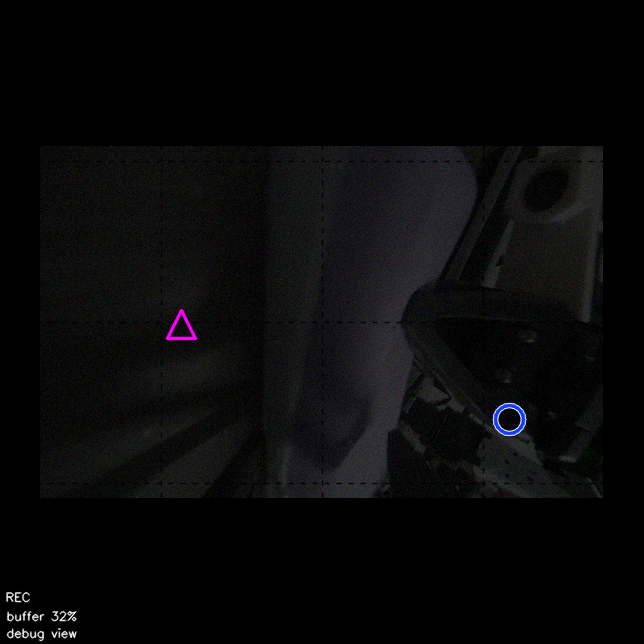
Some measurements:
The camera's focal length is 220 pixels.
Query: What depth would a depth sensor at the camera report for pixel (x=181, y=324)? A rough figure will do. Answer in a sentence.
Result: Pixel (x=181, y=324) is at a depth of 6 cm.
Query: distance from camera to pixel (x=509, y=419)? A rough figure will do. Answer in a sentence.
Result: The camera is separated from pixel (x=509, y=419) by 10 cm.
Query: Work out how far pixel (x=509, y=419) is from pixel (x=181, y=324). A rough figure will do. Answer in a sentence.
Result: As the crow flies, pixel (x=509, y=419) to pixel (x=181, y=324) is 14 cm.
